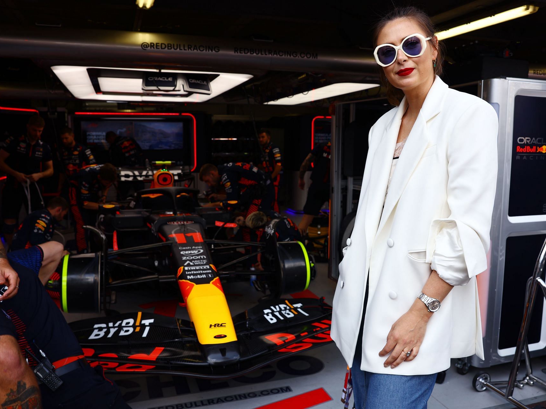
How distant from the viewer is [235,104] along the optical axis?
1241 centimetres

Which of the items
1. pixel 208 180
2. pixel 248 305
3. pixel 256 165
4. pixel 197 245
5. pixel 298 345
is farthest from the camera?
pixel 256 165

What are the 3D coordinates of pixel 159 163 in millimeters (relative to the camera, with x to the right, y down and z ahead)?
(-2215, -796, 9299)

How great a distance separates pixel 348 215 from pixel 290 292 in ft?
3.30

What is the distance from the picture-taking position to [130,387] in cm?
267

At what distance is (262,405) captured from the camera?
8.14 feet

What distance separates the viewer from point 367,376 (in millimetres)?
1196

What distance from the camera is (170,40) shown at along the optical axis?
13.0 ft

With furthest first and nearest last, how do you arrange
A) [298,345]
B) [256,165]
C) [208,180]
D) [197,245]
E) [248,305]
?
1. [256,165]
2. [208,180]
3. [248,305]
4. [197,245]
5. [298,345]

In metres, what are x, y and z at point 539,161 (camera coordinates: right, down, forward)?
(1.51, -0.25, 2.68)

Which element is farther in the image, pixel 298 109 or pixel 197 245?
pixel 298 109

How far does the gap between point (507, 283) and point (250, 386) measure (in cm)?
160

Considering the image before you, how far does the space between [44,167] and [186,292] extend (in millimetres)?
4865

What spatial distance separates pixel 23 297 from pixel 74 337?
0.27m

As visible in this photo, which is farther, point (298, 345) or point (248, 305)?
point (248, 305)

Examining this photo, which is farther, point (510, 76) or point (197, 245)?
point (197, 245)

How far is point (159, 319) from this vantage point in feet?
8.82

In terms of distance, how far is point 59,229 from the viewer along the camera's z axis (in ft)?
25.0

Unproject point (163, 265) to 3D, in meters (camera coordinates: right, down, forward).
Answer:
(-0.86, 0.47, 3.72)

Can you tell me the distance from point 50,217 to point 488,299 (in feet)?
10.3

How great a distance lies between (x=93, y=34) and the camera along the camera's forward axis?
12.6ft

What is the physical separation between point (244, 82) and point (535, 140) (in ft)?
12.9

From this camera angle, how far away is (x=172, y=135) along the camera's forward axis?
10377mm
